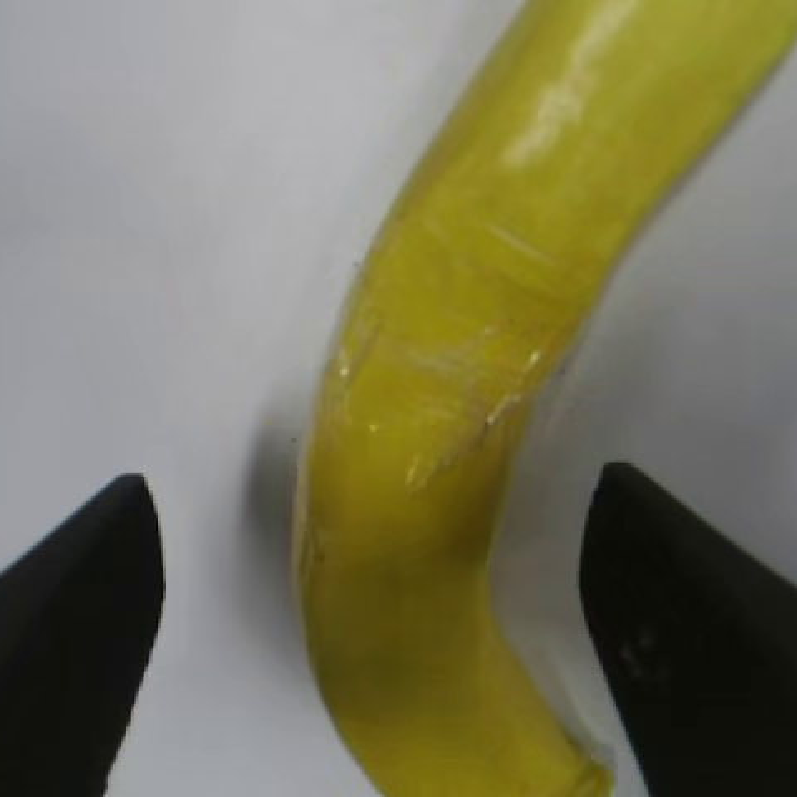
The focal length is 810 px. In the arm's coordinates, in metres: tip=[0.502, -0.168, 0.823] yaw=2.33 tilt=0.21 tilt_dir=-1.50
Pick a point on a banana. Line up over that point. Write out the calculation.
Banana: pixel (445, 432)
Going straight down, the gripper lands at: (391, 482)
Error right in the picture ≈ 0.008 m
Error up in the picture ≈ 0.009 m
Picture right, in the arm's axes = (cos(yaw), sin(yaw)) = (cos(2.33), sin(2.33)) = (-0.688, 0.725)
Picture up, in the arm's axes = (-sin(yaw), cos(yaw)) = (-0.725, -0.688)
Move = error right × picture right + error up × picture up = 0.008 × (-0.688, 0.725) + 0.009 × (-0.725, -0.688) = (-0.012, 0.000) m
Target = tip + move = (0.502, -0.168) + (-0.012, 0.000) = (0.490, -0.168) m
Distance to move = √((-0.012)² + 0.000²) = 0.012 m
Already lined up (within 0.02 m)? 0.012 < 0.02, so yes
